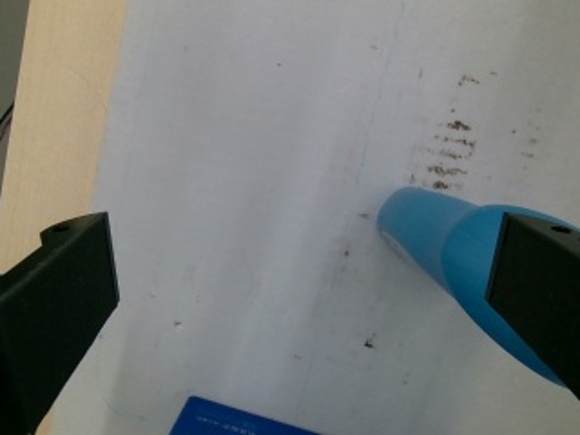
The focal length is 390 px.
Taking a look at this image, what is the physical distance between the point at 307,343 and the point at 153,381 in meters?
0.135

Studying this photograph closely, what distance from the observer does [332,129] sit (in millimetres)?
300

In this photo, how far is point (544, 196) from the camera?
0.301 m

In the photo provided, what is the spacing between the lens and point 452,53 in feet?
0.960

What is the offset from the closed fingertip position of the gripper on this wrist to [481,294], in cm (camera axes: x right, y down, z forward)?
(6.8, 2.1, 3.7)

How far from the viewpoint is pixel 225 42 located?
294 mm

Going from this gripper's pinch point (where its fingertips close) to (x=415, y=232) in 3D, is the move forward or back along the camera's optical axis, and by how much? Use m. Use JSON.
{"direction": "forward", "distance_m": 0.096}

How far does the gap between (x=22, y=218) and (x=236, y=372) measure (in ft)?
0.718

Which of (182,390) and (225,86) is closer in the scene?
(225,86)

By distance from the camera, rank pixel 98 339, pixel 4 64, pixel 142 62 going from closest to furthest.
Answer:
1. pixel 142 62
2. pixel 98 339
3. pixel 4 64

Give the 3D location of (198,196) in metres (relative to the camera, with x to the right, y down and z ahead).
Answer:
(-0.072, -0.016, 0.307)

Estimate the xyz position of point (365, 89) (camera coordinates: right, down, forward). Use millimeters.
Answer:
(55, -95, 296)

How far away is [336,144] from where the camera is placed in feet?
0.986

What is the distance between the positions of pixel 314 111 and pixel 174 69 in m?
0.112

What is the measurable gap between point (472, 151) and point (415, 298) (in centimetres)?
11.8

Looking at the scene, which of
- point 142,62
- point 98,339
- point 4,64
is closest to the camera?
point 142,62

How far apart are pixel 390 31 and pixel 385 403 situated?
0.945ft

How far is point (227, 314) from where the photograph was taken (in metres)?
0.318

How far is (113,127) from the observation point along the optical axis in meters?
0.302

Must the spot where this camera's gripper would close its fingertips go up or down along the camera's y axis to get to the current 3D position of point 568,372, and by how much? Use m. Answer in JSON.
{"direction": "down", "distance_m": 0.024}

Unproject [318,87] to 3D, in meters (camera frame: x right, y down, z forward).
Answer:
(0.021, -0.097, 0.296)

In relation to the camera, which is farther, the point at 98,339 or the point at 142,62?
the point at 98,339

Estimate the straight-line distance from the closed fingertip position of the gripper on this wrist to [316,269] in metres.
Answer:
0.201

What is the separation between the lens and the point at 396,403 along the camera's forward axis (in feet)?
1.055

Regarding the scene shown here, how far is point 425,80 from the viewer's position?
0.967 ft

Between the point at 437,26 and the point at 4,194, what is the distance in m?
0.366
